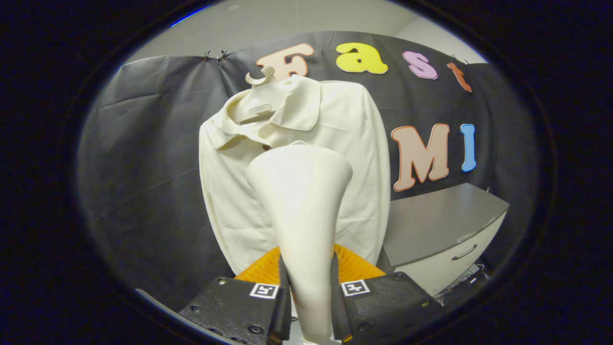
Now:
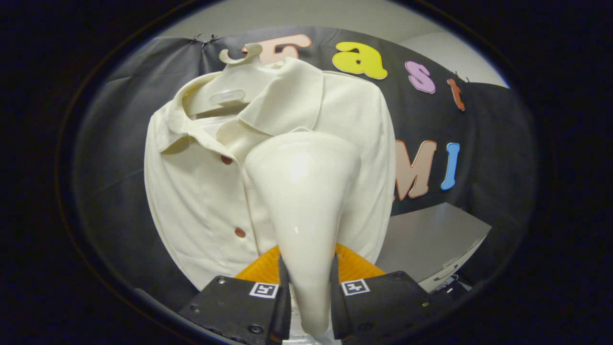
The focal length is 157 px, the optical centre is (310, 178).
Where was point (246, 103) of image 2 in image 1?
[273, 112]
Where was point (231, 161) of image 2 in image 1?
[269, 147]
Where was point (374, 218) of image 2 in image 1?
[370, 179]
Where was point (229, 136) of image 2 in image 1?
[266, 133]
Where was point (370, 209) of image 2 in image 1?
[364, 172]
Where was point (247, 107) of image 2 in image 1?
[274, 114]
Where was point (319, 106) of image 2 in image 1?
[319, 108]
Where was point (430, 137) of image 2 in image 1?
[441, 120]
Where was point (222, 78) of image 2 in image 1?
[252, 95]
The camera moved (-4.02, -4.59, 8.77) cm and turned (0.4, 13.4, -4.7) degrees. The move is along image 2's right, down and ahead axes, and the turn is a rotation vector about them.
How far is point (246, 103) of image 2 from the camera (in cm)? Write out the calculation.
Same point in image 1: (273, 112)
Lens distortion: too large to triangulate
Estimated depth ≈ 15.0 cm
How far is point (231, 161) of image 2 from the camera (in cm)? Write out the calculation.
Same point in image 1: (269, 147)
Lens distortion: too large to triangulate
Estimated depth ≈ 15.1 cm
